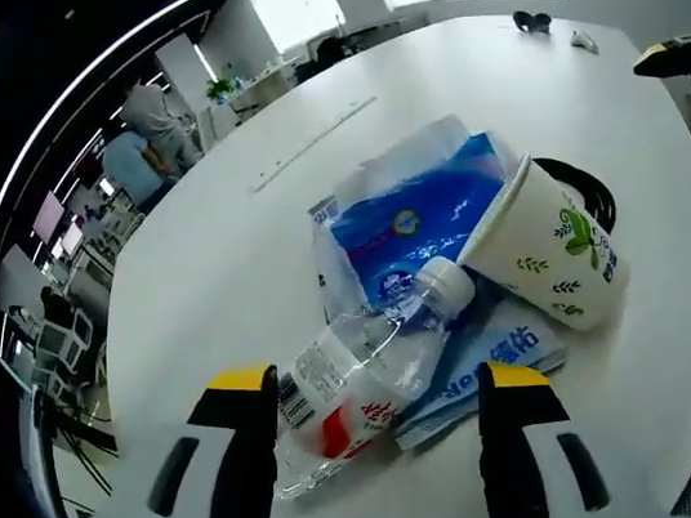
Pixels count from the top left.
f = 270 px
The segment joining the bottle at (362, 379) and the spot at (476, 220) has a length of 122 millimeters.
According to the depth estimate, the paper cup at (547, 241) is 89 millimeters from the camera.
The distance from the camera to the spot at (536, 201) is 92 millimeters.
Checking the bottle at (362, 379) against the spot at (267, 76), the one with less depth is the bottle at (362, 379).
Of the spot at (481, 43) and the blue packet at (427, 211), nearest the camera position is the blue packet at (427, 211).
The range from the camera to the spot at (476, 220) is 163 millimeters.
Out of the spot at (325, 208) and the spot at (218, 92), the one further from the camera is the spot at (218, 92).
